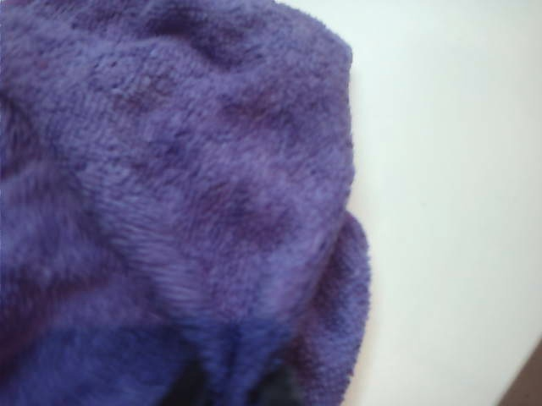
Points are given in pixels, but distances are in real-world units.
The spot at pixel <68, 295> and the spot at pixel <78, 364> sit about 1.9 cm from each other.
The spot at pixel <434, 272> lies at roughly 13.6 cm from the camera.
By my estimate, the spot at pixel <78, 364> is 10.4 cm from the camera.
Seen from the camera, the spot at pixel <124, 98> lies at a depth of 12.1 cm.
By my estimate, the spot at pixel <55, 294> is 10.7 cm from the camera.
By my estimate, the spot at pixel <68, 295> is 10.8 cm from the camera.
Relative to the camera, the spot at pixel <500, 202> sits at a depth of 14.8 cm.
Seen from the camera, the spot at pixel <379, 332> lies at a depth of 12.7 cm.
